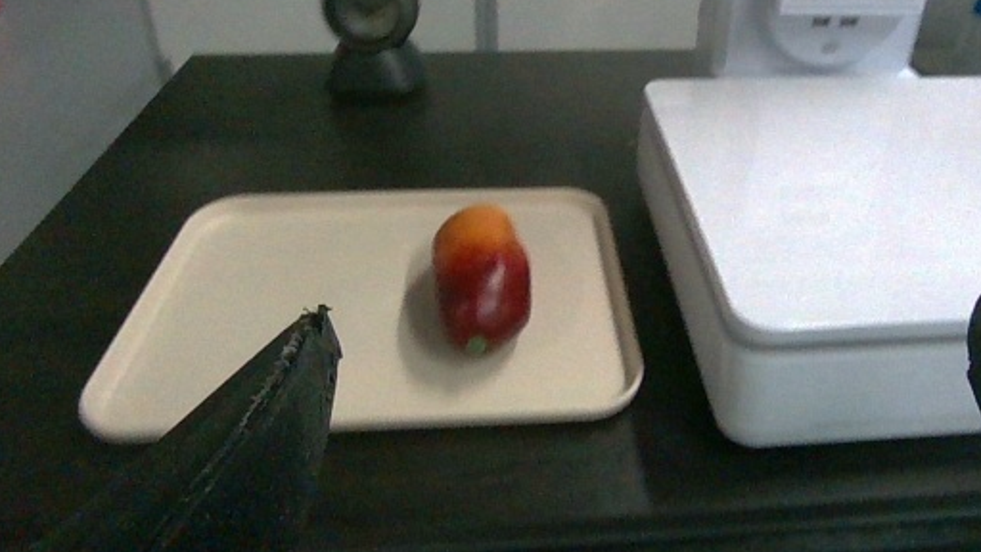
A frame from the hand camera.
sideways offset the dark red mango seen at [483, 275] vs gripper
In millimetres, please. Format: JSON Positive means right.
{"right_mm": -63}
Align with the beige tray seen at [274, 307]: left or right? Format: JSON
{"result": "left"}
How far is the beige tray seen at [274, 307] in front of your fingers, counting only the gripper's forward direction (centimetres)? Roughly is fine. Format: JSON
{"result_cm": 30}
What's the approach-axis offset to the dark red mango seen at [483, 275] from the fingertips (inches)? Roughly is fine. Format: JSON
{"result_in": 11}
